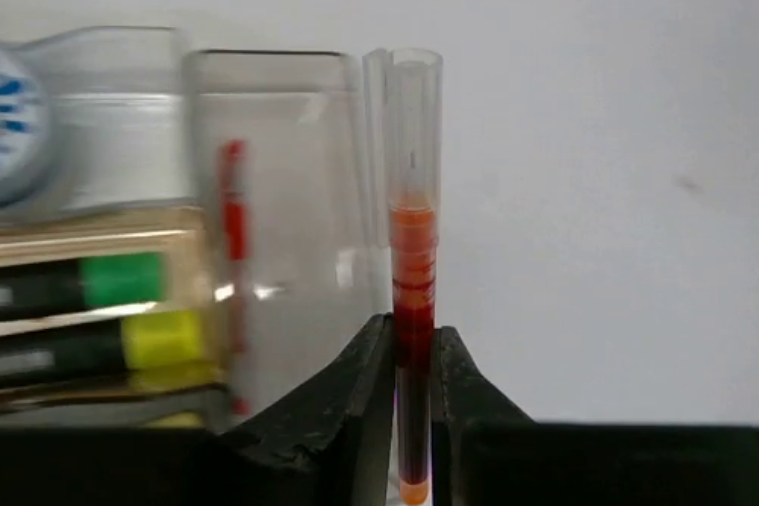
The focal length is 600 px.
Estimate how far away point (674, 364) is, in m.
0.440
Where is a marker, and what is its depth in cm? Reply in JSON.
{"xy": [64, 285], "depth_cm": 27.8}
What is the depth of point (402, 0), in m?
0.364
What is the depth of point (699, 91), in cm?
45.4
